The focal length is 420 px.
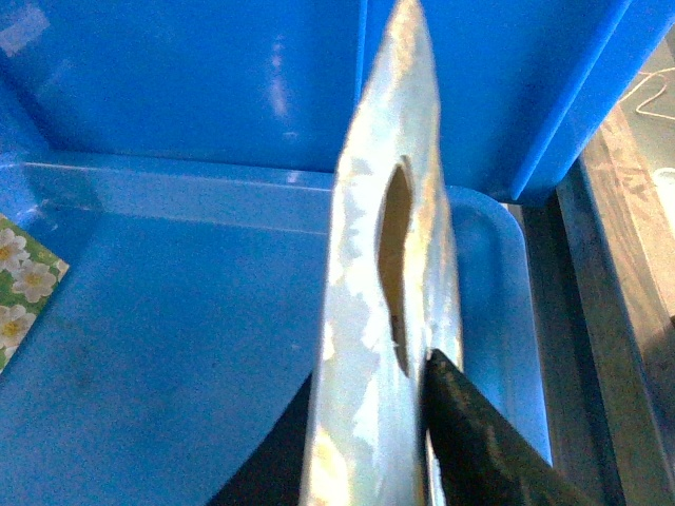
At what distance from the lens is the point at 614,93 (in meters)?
0.188

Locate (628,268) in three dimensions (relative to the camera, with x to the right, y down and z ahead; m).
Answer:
(0.139, 0.002, 0.206)

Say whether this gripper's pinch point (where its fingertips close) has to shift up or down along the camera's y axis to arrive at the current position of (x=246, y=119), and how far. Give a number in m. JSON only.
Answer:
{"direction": "up", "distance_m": 0.095}

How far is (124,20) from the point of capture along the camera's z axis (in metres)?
0.175

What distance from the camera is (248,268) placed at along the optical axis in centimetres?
23.7

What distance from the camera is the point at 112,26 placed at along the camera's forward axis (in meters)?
0.178

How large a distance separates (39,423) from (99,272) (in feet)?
0.263

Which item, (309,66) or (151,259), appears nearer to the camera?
(309,66)

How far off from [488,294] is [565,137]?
0.090 meters

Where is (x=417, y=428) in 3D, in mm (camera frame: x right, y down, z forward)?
(14, 31, 81)

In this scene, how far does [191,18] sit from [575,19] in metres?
0.149

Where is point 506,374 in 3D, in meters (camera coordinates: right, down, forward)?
(0.068, 0.046, 0.175)

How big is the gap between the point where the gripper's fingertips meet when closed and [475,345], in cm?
10.8

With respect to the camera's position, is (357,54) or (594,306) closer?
(357,54)

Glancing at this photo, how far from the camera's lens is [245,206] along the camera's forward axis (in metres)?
0.244

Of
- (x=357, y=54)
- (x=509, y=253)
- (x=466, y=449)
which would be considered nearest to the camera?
(x=466, y=449)

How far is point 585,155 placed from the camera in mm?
248

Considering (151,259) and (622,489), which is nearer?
(622,489)

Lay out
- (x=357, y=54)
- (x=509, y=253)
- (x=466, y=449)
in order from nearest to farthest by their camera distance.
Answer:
(x=466, y=449), (x=357, y=54), (x=509, y=253)

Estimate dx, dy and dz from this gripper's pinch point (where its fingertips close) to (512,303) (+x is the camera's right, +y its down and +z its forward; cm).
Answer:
(6.8, -0.5, 9.1)

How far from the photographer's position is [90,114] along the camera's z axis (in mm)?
219

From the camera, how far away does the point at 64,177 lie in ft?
0.812

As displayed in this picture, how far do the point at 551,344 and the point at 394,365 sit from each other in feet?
0.598

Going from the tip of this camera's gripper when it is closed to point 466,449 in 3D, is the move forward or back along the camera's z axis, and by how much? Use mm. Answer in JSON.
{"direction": "back", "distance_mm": 29}

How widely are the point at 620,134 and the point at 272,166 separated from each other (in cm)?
21.7

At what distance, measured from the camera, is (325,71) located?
0.182m

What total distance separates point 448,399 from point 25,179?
0.913ft
